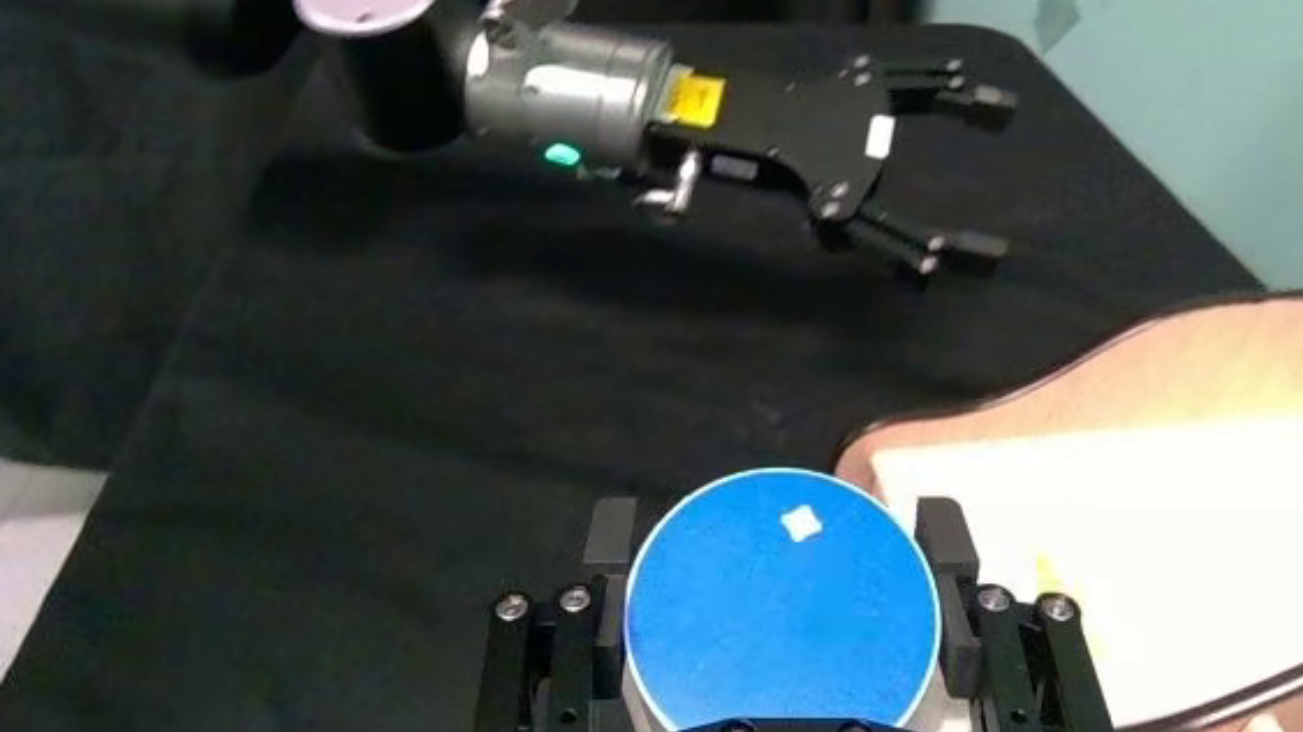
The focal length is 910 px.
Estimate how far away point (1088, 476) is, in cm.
30.0
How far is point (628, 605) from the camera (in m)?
0.139
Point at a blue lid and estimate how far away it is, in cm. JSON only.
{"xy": [778, 591], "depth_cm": 13.9}
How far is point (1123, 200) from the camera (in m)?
0.607
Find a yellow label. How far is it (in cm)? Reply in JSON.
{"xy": [697, 96], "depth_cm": 37.6}
